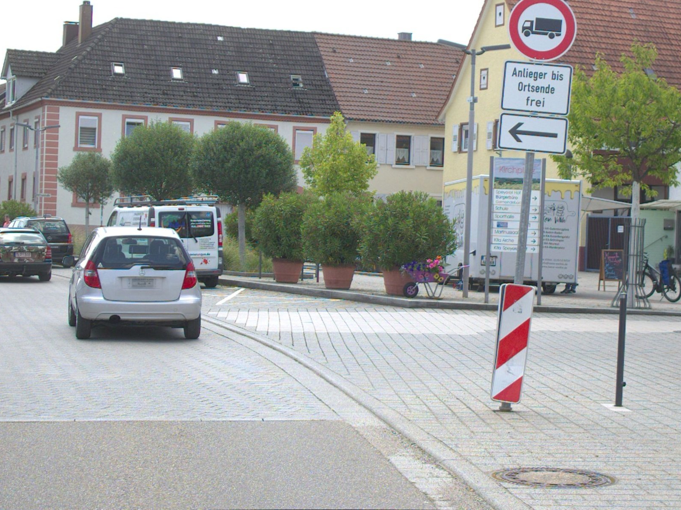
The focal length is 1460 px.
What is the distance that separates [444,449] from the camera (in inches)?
403

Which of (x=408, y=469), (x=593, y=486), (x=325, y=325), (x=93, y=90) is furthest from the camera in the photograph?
(x=93, y=90)

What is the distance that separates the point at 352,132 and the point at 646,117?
33.1m

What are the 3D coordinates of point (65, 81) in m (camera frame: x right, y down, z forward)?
(-13.65, -8.57, 72.07)

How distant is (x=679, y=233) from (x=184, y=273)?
38.7m

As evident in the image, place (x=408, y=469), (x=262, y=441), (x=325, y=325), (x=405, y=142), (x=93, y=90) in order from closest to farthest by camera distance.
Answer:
(x=408, y=469) < (x=262, y=441) < (x=325, y=325) < (x=93, y=90) < (x=405, y=142)

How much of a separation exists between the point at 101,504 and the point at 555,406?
19.9 feet

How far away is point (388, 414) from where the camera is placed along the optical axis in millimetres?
12235

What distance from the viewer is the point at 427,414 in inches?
483

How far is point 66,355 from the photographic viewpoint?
1803 cm

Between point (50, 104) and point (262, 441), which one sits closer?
point (262, 441)

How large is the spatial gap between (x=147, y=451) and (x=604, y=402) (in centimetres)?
513

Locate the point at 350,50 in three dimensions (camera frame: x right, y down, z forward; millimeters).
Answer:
(535, -10660, 76525)

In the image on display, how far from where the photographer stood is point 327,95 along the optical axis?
73.8 meters

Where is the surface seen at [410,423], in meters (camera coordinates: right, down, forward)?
(0.56, 1.34, 11.68)

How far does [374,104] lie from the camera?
74.2 m

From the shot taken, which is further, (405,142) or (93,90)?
(405,142)

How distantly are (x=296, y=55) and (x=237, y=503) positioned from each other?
6797cm

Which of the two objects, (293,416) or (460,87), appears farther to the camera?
(460,87)

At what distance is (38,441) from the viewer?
10.5 metres

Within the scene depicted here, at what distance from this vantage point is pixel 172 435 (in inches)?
426

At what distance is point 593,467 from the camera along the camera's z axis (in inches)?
378

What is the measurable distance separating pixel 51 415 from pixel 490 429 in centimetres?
366
